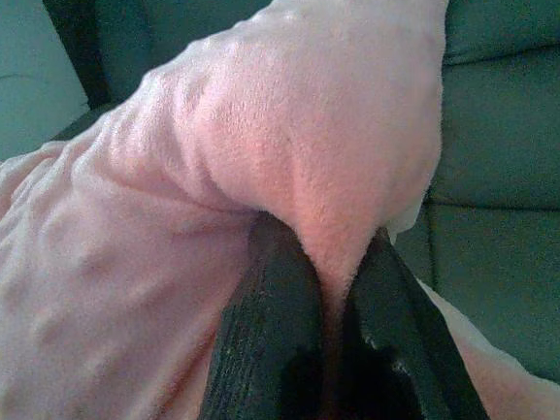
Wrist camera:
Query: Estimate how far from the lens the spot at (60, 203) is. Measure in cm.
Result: About 11.4 cm
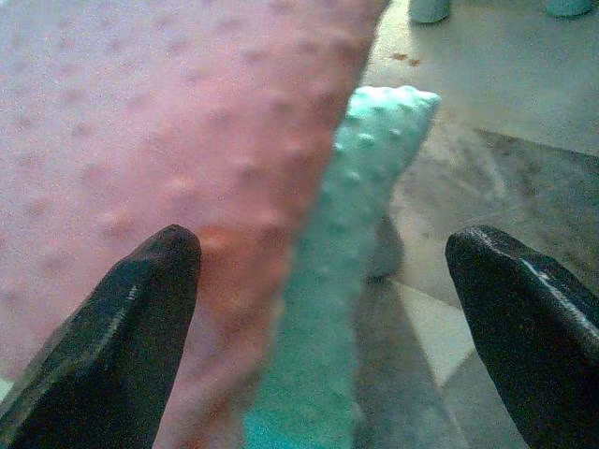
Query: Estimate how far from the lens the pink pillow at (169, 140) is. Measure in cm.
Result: About 12.5 cm
